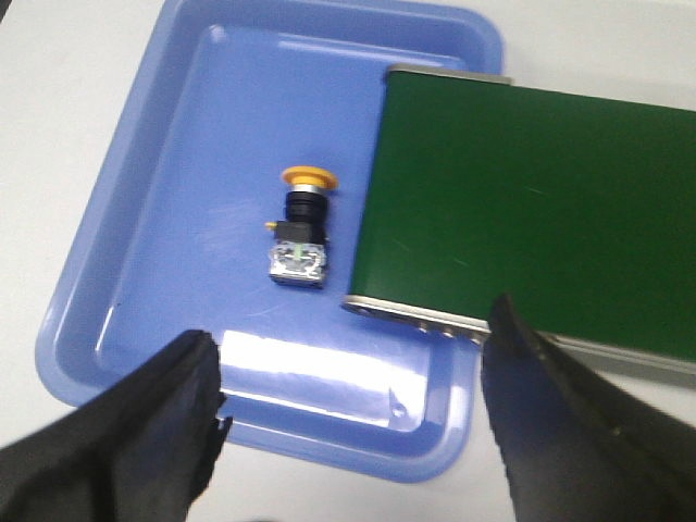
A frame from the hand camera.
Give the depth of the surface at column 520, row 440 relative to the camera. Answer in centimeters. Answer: ~10.1 centimeters
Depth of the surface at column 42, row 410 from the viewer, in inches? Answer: ~13.5 inches
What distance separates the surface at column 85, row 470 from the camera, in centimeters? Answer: ~6.7 centimeters
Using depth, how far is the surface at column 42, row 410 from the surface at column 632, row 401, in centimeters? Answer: ~36.4 centimeters
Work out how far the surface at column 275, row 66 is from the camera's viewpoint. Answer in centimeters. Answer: ~42.6 centimeters
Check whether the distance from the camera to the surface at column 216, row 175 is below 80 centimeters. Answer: yes
